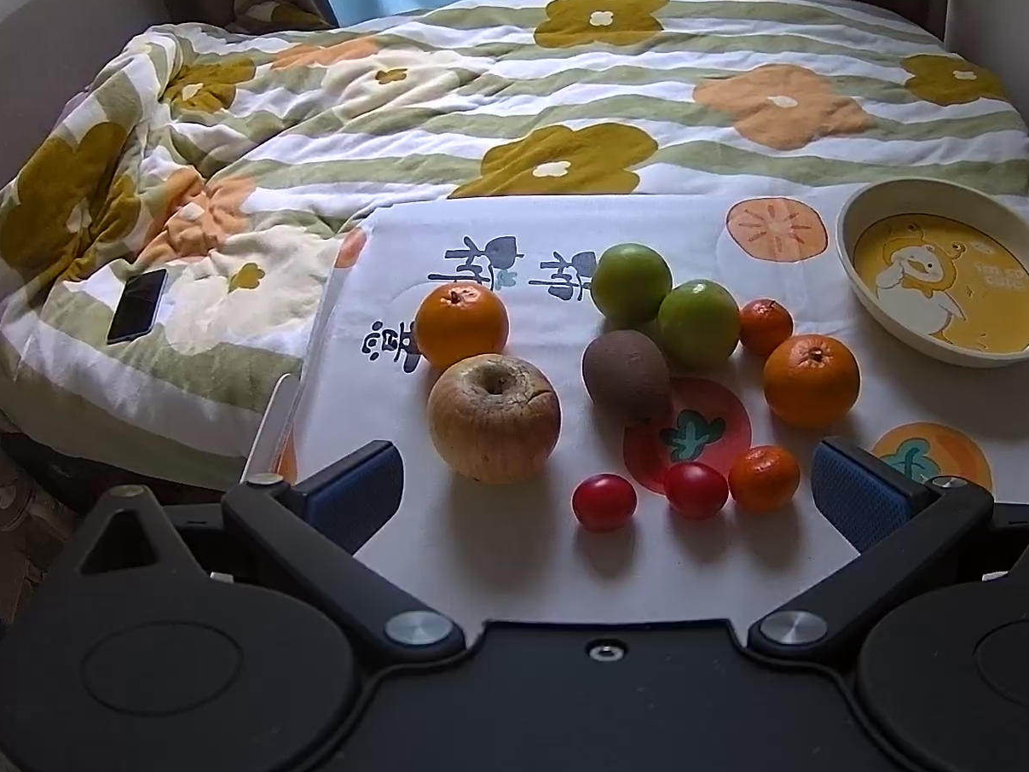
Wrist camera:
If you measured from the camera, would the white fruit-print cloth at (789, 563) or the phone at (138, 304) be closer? The white fruit-print cloth is nearer the lens.
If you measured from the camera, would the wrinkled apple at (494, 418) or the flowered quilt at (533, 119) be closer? The wrinkled apple is nearer the lens.
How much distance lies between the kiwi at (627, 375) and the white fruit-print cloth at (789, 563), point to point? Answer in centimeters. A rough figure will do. Estimated: 14 cm.
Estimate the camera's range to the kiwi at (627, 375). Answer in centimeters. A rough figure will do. That's 36 cm.
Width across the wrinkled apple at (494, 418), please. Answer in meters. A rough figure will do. 0.07 m
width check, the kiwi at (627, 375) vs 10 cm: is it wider no
